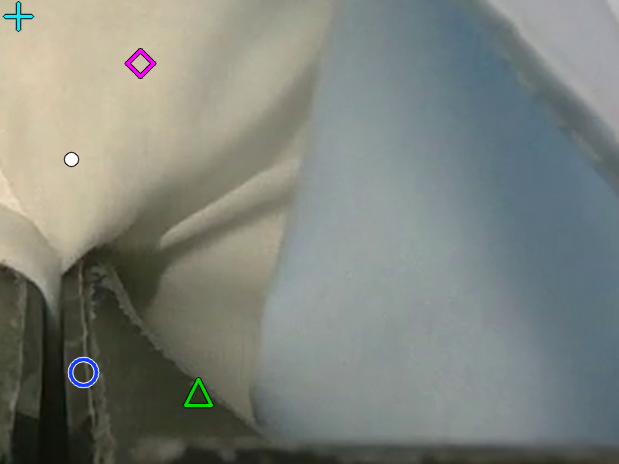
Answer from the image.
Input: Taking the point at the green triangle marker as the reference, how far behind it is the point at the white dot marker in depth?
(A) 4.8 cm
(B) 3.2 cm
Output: B
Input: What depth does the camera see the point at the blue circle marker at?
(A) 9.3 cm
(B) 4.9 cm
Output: A
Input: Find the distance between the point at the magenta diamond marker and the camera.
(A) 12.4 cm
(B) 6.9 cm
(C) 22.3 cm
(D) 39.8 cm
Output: A
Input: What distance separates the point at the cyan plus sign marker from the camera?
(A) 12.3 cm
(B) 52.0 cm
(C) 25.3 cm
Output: A
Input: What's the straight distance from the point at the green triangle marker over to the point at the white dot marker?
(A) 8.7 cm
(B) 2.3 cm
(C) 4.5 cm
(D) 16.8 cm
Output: C
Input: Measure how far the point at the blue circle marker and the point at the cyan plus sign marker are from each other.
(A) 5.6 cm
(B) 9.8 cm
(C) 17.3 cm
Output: A
